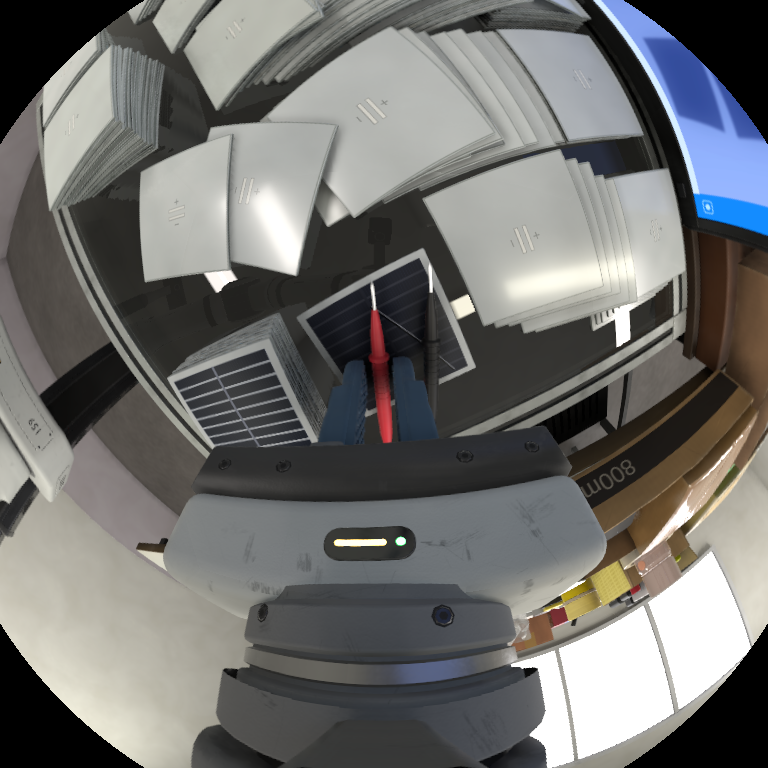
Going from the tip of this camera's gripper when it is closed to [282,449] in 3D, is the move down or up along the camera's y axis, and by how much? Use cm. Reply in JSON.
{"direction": "down", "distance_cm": 2.6}

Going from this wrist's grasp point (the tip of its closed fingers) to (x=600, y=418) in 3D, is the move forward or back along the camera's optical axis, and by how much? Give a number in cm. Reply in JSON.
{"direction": "forward", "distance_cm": 11.0}

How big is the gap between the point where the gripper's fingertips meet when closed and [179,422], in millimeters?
180

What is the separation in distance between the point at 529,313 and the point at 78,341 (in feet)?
6.712

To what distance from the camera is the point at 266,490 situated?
0.208ft

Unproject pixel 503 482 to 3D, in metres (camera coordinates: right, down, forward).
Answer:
(0.030, 0.025, 0.061)

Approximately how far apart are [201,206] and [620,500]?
0.348 metres

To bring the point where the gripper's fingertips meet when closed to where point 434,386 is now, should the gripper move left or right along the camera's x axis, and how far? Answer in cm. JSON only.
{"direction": "right", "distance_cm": 3.3}

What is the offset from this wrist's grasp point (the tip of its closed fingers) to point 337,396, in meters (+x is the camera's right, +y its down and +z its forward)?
(-0.019, 0.012, -0.039)

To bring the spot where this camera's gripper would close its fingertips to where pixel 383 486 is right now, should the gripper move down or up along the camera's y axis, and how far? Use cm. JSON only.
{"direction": "down", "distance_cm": 3.2}

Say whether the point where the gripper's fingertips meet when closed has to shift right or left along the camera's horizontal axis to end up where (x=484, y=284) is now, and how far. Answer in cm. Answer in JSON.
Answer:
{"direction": "right", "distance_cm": 5.7}

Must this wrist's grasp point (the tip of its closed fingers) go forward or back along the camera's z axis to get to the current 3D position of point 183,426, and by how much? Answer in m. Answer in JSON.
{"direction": "forward", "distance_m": 0.026}

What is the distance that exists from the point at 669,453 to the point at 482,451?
9.26 inches

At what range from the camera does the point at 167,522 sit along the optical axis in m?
1.550

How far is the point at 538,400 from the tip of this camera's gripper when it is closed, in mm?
120

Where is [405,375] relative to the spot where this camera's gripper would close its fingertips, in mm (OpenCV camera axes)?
(14, 2, -26)

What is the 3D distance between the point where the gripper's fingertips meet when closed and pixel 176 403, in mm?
169

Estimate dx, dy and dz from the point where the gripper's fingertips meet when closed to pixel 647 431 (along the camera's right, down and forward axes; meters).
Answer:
(0.249, 0.051, 0.004)

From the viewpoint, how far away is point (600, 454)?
0.185 metres

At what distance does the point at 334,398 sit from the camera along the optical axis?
124mm
